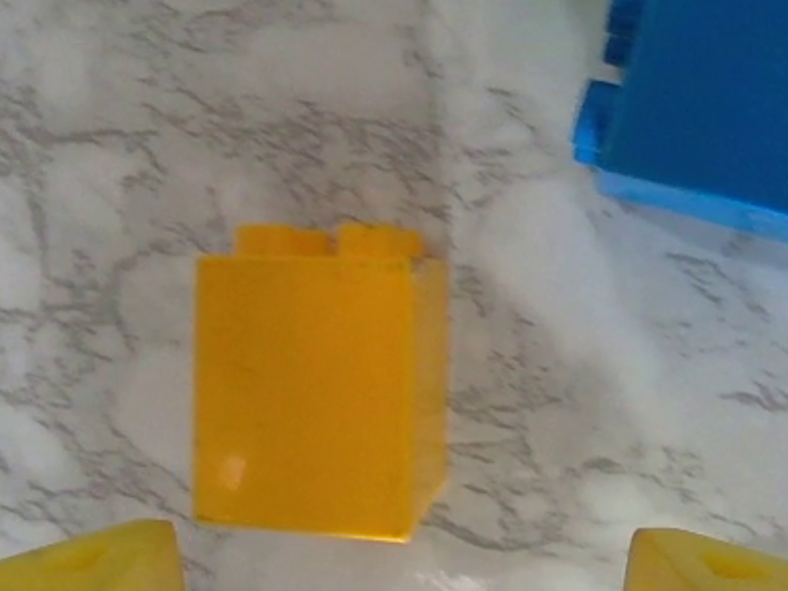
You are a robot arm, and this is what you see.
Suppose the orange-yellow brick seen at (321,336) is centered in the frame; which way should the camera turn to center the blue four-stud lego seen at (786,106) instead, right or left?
Right

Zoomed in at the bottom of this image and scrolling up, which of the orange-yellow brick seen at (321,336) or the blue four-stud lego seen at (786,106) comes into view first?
The orange-yellow brick

